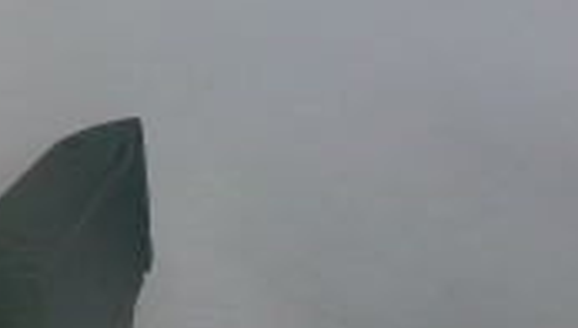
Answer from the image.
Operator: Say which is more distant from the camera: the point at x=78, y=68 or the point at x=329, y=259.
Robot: the point at x=78, y=68
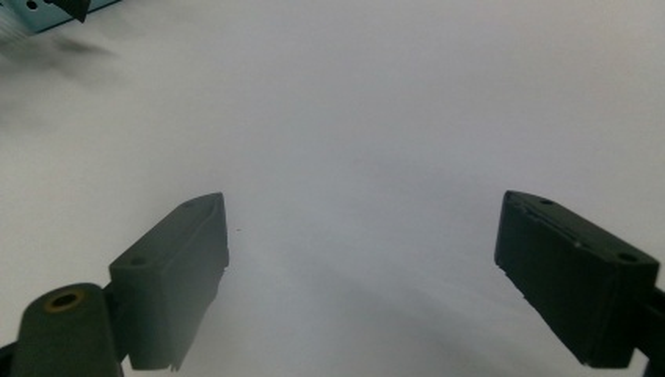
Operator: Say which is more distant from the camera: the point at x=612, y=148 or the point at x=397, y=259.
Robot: the point at x=612, y=148
